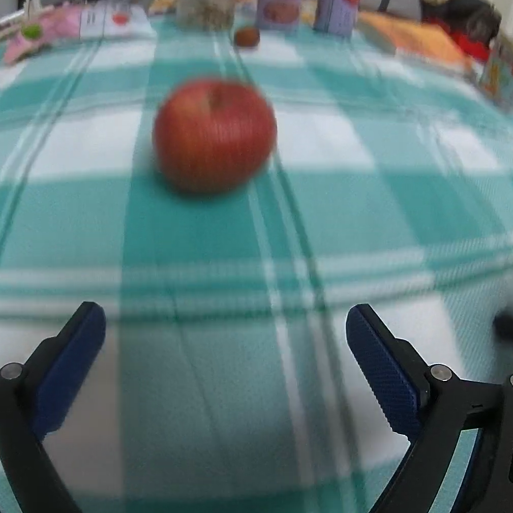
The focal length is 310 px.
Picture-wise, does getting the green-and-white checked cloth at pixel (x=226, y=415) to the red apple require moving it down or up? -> up
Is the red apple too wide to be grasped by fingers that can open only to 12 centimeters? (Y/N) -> N
